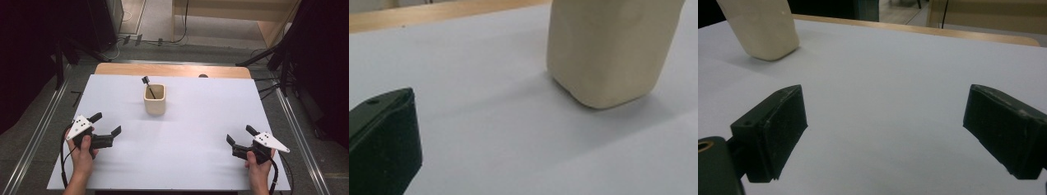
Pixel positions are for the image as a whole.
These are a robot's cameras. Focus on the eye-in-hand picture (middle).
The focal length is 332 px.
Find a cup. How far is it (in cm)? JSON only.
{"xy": [616, 23], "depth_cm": 21.8}
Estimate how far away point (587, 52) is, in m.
0.242
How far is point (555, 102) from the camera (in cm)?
27.9
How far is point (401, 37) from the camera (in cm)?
34.3
